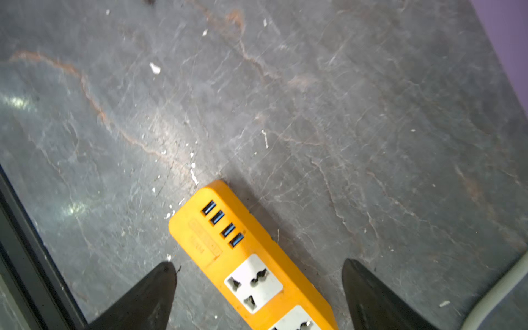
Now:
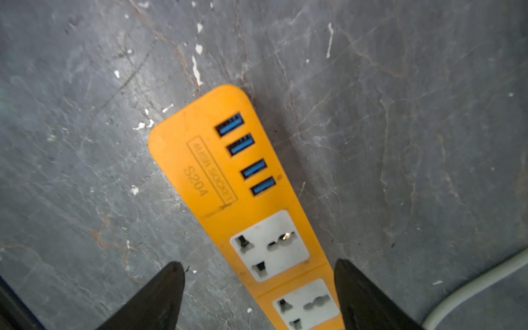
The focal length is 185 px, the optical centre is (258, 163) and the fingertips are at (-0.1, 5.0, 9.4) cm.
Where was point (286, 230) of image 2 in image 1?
[260, 268]
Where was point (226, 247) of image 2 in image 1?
[223, 287]
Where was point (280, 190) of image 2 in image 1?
[247, 241]
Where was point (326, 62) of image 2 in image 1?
[267, 150]
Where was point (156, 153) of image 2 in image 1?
[173, 233]
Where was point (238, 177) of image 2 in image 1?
[219, 237]
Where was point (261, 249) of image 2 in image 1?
[246, 286]
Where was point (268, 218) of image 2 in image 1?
[245, 261]
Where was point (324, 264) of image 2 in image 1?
[297, 291]
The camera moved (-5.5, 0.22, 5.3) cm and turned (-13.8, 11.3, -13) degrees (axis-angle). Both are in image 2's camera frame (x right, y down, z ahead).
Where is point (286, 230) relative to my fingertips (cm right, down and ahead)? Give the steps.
Match in image 1: (260, 268)
Lens distortion: small
Corrected for the turn = (260, 268) rotated by (13.8, -11.3, 13) degrees = (207, 212)
Parallax in x = 207 − 286 = -79 px
Pixels from centre = 207 − 258 = -51 px
Depth = (focal length × move right − pixels from centre × move ahead) ÷ parallax = (185 × (-5.5) − (-51) × 5.3) ÷ (-79) = (-1017.5 − (-270.3)) ÷ (-79) = -747.2 ÷ (-79) = 9.5 cm
Right of the camera ≈ 1.5 cm
Down from the camera ≈ 3.2 cm
From the fingertips = (right, down, depth) − fingertips = (1.5, 3.2, 9.5) − (-0.1, 5.0, 9.4) = (1.6, -1.8, 0.1) cm
Between the fingers? maybe
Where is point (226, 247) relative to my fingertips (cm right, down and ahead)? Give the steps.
Match in image 1: (223, 287)
Lens distortion: small
Corrected for the turn = (223, 287) rotated by (13.8, -11.3, 13) degrees = (168, 223)
Parallax in x = 168 − 226 = -58 px
Pixels from centre = 168 − 258 = -90 px
Depth = (focal length × move right − pixels from centre × move ahead) ÷ parallax = (185 × (-5.5) − (-90) × 5.3) ÷ (-58) = (-1017.5 − (-477)) ÷ (-58) = -540.5 ÷ (-58) = 9.3 cm
Right of the camera ≈ -1.6 cm
Down from the camera ≈ 4.0 cm
From the fingertips = (right, down, depth) − fingertips = (-1.6, 4.0, 9.3) − (-0.1, 5.0, 9.4) = (-1.5, -1.0, -0.1) cm
Between the fingers? yes
